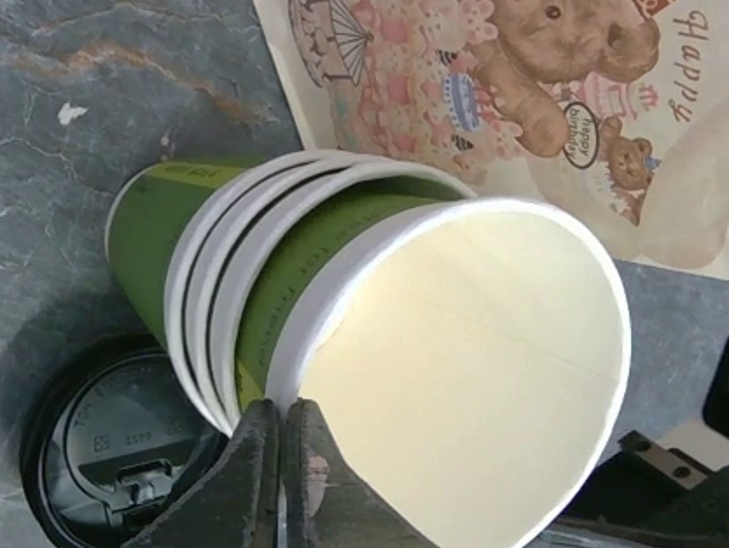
**Question:** Depth of the topmost cup at [467, 354] from the viewer? Roughly is fine. Don't use digits.
**Answer:** eight inches

**Question:** How far is the topmost cup at [467, 354] from pixel [562, 321]? Roughly is fine. Don't use digits.
**Answer:** one inch

**Question:** Please determine whether pixel [490, 492] is closer to the camera than pixel [130, 154].
**Answer:** yes

